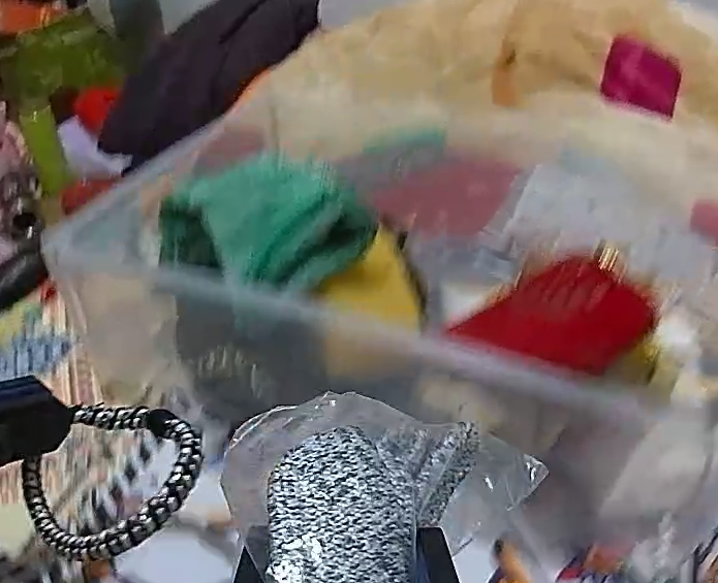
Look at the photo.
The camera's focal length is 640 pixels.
The range from the camera to the surface at (411, 489) is 4.7 inches.
The estimated depth of the surface at (379, 296) from the camera is 8.7 inches.
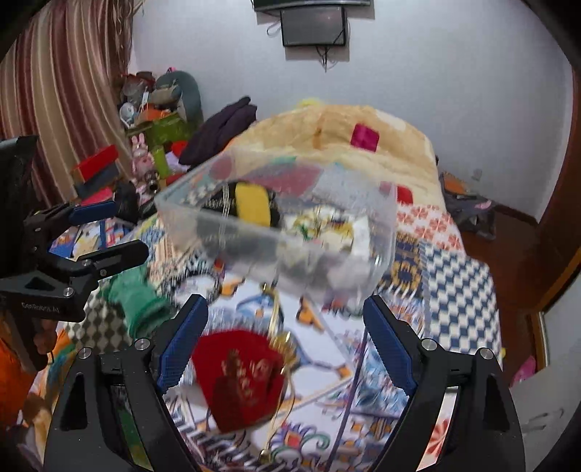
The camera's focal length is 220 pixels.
The range from the camera to the surface at (304, 412) is 5.5 inches.
The estimated depth of the surface at (293, 184) from the camera is 14.0 inches.
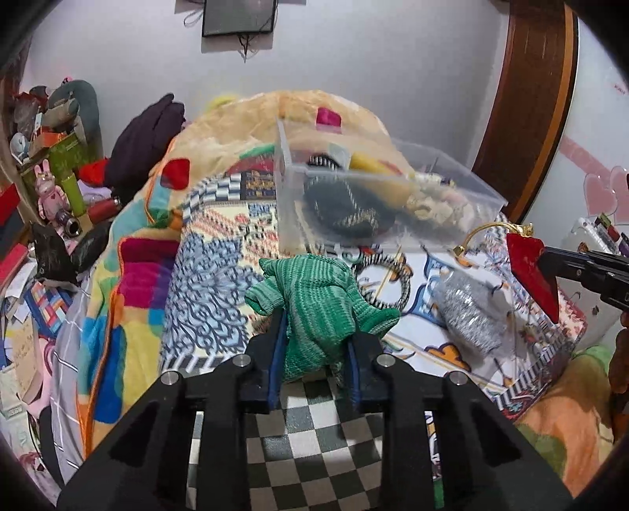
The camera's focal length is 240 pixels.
The range from the camera to the surface at (431, 397) is 2.4 inches.
The estimated depth of the surface at (418, 252) from the camera is 9.2 inches.
